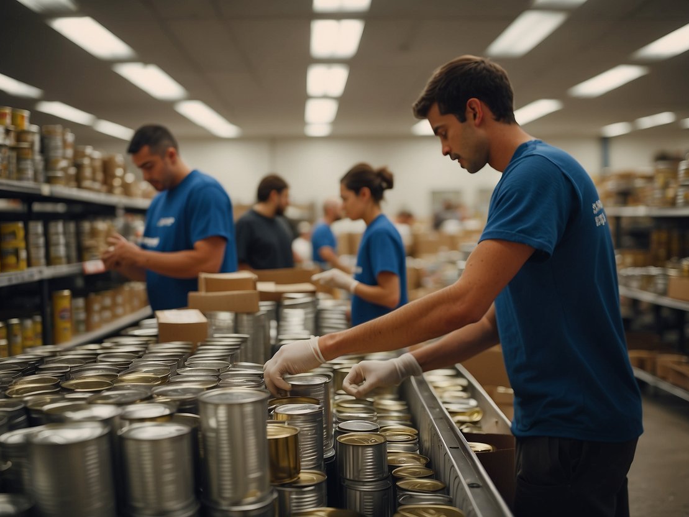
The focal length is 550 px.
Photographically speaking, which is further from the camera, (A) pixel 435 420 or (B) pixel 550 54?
(B) pixel 550 54

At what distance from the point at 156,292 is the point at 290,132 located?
9.36 m

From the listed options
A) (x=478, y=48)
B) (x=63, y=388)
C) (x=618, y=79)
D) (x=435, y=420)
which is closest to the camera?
(x=63, y=388)

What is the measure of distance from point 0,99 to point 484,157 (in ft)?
27.9

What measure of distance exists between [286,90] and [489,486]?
24.7 feet

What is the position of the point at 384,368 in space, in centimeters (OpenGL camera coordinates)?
(11, -31, -153)

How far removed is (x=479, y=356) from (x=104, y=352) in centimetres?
202

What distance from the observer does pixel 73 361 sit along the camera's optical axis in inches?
58.4

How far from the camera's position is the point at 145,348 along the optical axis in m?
1.63

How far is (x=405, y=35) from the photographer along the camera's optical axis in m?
5.60

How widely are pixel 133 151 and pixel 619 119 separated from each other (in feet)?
33.9

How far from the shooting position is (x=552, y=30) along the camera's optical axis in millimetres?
5518

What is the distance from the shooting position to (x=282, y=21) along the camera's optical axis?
17.0 feet

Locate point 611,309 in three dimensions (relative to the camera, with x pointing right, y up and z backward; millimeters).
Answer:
(671, -128, -1378)

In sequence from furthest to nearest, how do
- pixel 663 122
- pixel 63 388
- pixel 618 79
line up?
pixel 663 122
pixel 618 79
pixel 63 388

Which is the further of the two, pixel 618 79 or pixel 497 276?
pixel 618 79

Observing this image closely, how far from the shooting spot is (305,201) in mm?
12543

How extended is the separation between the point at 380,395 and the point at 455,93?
0.97 metres

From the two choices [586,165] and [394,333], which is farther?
[586,165]

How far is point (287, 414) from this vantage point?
111 centimetres

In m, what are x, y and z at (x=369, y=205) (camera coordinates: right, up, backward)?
(0.14, 0.29, -3.04)

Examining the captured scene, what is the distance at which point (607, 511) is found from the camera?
4.48ft

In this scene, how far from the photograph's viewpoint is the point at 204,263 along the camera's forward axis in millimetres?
2762
